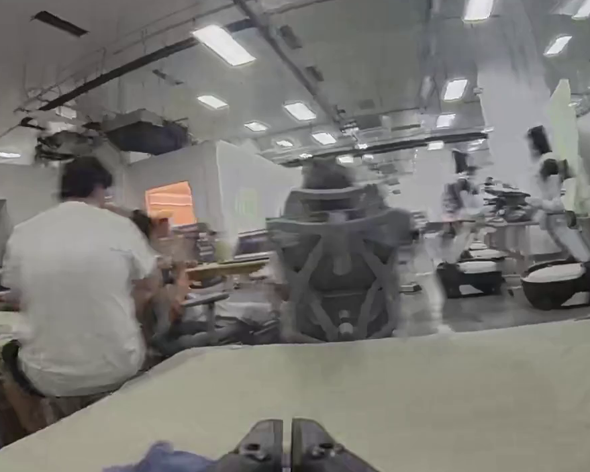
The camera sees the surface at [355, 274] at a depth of 1.39 m.
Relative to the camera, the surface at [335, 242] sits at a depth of 1.29 m.
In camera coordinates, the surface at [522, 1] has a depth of 5.31 m.
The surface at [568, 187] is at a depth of 2.79 m.
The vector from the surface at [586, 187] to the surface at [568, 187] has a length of 0.56 m.
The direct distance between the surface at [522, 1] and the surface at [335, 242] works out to 7.10 m.
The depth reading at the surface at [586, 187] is 3.06 m.
